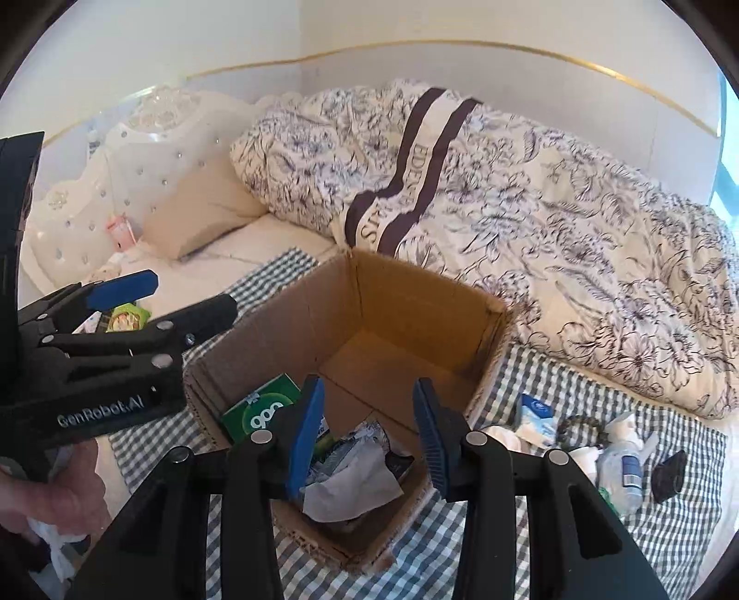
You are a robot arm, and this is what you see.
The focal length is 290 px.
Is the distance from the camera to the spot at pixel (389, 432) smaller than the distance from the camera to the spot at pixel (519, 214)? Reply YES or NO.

YES

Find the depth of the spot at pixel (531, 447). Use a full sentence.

The photo places the spot at pixel (531, 447) at a depth of 28.8 cm.

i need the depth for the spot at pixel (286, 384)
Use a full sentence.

Relative to the camera, the spot at pixel (286, 384) sits at a depth of 29.4 cm.

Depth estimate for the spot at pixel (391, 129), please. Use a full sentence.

The spot at pixel (391, 129) has a depth from the camera of 64.1 cm.

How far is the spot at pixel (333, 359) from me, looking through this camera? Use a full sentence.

The camera is separated from the spot at pixel (333, 359) by 41.5 cm.

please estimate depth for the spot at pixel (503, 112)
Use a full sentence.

The spot at pixel (503, 112) lies at roughly 58.7 cm from the camera.

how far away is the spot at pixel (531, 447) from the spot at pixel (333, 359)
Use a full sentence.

In the real scene, the spot at pixel (333, 359) and the spot at pixel (531, 447) are separated by 30.5 cm, point to point.

